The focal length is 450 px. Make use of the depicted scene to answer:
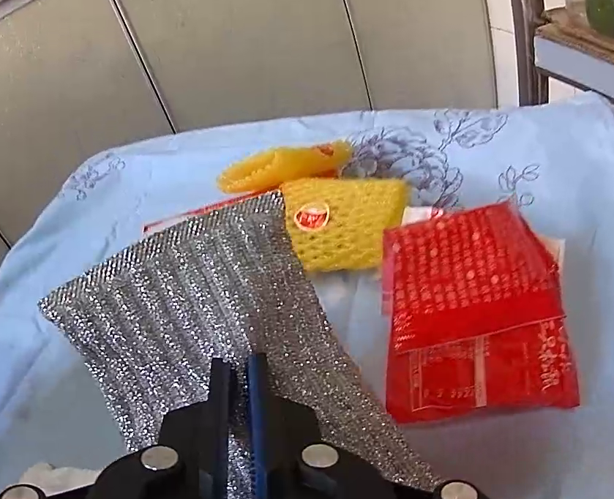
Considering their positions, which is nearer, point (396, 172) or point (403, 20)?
point (396, 172)

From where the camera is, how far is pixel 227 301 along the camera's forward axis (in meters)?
0.14

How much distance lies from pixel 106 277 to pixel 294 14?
750 millimetres

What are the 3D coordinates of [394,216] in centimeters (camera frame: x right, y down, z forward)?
(4.2, -1.6, 21.3)

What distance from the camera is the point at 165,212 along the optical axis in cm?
34.6

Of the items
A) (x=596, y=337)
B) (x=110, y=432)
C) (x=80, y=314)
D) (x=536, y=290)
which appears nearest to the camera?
(x=80, y=314)

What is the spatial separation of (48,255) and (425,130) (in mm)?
321

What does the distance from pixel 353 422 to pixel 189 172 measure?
29.6 centimetres

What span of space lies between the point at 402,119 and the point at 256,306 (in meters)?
0.24

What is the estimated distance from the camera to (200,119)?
777mm

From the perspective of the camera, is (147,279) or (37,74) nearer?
(147,279)

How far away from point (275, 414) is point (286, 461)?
0.02 metres

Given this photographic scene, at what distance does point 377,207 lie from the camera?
0.716ft

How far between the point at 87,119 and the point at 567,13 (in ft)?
2.38

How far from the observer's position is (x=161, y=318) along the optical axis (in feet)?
0.43

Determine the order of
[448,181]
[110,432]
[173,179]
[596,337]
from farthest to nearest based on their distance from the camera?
[173,179] > [448,181] > [110,432] > [596,337]

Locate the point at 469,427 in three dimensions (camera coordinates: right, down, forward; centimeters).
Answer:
(6.9, 7.2, 16.8)

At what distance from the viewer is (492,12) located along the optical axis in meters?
0.89

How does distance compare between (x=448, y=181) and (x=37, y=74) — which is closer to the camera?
(x=448, y=181)

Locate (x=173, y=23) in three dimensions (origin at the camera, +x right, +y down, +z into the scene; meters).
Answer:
(-0.212, -0.382, 0.664)

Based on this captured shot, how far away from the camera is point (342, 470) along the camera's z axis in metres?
0.08

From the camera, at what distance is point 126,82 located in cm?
68.4

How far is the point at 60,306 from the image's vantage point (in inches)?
4.99
